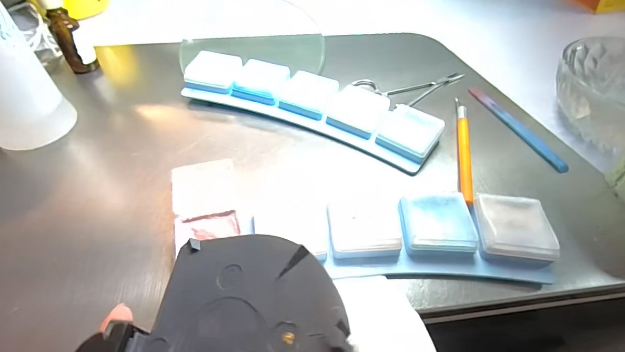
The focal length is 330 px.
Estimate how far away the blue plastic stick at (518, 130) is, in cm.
29.2
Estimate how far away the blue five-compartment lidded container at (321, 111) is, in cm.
28.9
